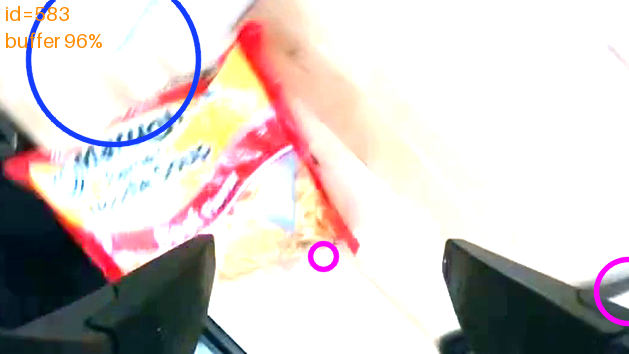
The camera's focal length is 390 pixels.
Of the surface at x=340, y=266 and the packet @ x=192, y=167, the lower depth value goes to the packet @ x=192, y=167.
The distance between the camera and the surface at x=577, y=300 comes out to 7.0 centimeters.
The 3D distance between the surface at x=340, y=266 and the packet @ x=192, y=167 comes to 9.5 centimeters.
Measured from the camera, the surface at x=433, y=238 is 19.7 centimeters away.
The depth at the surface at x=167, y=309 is 7.4 centimeters.
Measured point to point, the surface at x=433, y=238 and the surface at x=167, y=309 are 15.1 centimeters apart.
